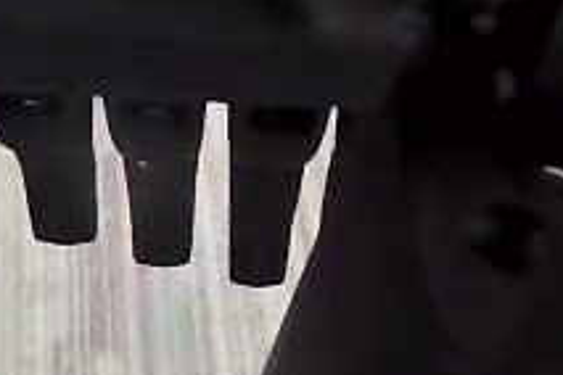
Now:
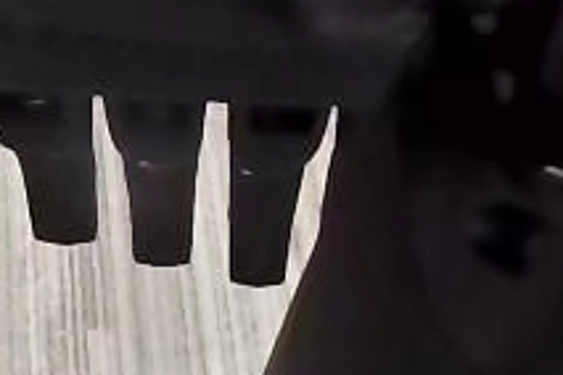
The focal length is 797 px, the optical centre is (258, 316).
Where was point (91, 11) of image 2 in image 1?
on the gripper
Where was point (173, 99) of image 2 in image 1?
on the gripper
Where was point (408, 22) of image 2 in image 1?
on the gripper
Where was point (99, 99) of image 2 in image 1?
on the gripper
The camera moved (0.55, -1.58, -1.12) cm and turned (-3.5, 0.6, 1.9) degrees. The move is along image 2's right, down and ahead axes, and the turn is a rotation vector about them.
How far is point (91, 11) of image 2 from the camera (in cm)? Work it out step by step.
Same point in image 1: it moves with the camera, so can't triangulate
Depth ≈ 6.0 cm
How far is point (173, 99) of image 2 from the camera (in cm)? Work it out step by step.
Same point in image 1: it moves with the camera, so can't triangulate
Depth ≈ 6.8 cm
